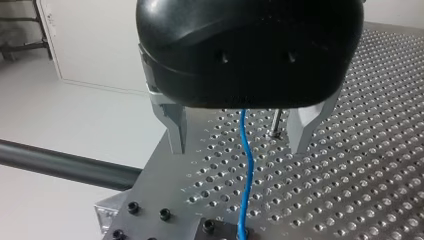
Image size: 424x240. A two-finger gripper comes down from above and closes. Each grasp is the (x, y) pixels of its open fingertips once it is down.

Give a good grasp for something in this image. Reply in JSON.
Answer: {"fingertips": [[232, 144], [255, 144]]}

